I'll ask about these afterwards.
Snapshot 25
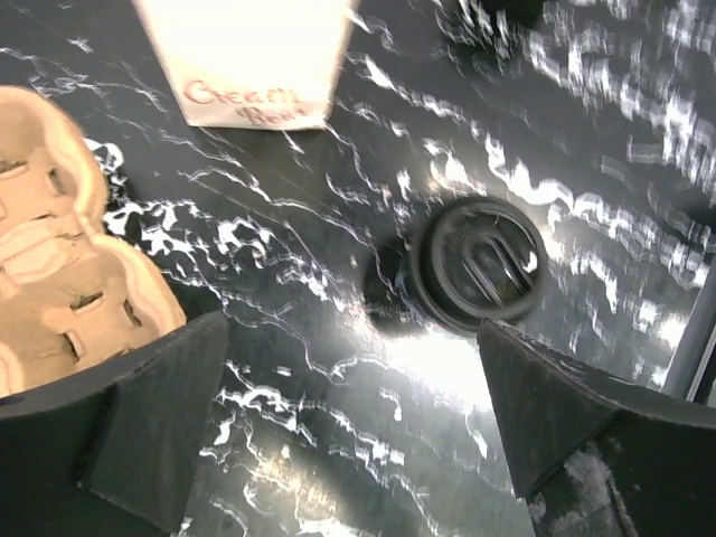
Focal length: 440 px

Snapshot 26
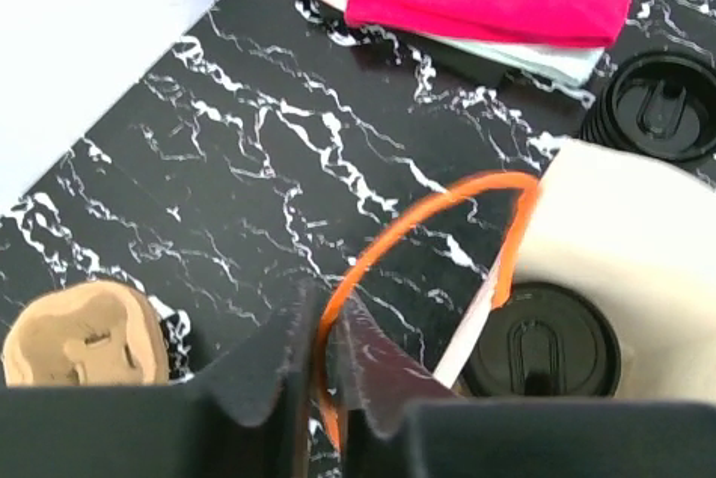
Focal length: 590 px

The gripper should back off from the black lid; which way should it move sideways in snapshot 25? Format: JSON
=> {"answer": "left"}
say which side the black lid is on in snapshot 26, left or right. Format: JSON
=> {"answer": "right"}
